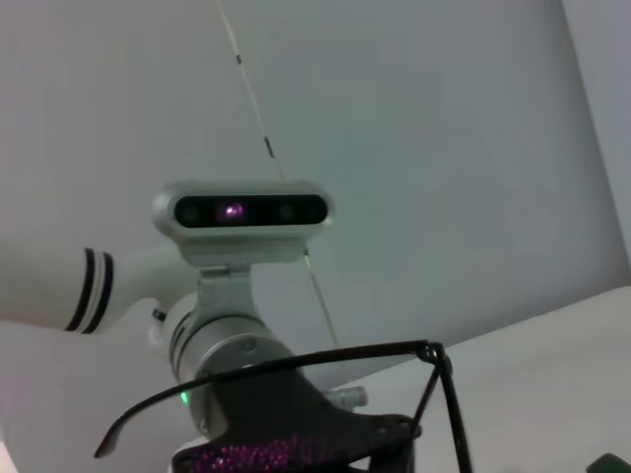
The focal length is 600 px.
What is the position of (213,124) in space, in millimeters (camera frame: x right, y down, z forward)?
(-117, -122, 642)

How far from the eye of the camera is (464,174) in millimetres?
711

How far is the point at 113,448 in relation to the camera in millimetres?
670

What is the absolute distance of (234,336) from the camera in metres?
0.28

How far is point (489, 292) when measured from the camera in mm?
737

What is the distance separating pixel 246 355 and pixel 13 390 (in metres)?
0.47

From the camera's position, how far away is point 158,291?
0.36m

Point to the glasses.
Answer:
[375, 351]

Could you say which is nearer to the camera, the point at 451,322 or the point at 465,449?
the point at 465,449

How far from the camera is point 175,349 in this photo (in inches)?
12.29

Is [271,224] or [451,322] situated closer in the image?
[271,224]

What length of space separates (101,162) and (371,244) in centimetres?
30.8

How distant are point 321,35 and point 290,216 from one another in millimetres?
421

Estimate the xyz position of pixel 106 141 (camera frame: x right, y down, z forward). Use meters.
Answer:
(-0.222, -0.100, 0.622)

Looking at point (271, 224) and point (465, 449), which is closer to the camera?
point (271, 224)

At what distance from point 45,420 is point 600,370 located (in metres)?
0.57

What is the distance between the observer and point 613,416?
50.1 centimetres

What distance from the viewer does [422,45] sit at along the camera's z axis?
2.216ft
